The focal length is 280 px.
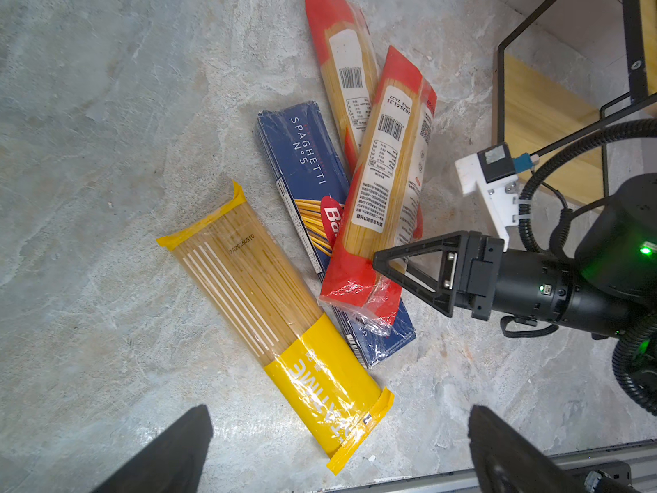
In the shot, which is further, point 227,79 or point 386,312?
point 227,79

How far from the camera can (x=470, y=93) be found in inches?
17.38

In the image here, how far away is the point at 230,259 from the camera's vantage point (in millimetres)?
260

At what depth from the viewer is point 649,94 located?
26.6cm

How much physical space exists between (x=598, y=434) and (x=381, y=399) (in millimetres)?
468

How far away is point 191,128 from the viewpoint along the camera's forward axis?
0.944ft

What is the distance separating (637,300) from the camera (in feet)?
0.605

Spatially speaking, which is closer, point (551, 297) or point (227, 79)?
point (551, 297)

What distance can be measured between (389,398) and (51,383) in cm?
30.2

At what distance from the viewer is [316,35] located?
0.330 meters

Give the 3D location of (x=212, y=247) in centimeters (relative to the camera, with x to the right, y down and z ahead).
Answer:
(-10.5, 0.1, 25.7)

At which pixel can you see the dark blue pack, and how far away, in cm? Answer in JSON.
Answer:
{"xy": [299, 162], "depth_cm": 28.6}

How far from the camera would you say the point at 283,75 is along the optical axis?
0.331 metres

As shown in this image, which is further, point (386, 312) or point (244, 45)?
point (244, 45)

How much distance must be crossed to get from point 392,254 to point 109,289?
0.816 ft

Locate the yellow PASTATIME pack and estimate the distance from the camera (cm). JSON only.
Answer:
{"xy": [265, 307], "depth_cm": 26.3}

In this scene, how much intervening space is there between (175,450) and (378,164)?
276 millimetres

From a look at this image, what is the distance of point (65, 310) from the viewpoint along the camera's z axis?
235 mm

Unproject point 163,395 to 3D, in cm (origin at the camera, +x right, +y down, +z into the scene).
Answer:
(-14.6, 12.4, 24.7)
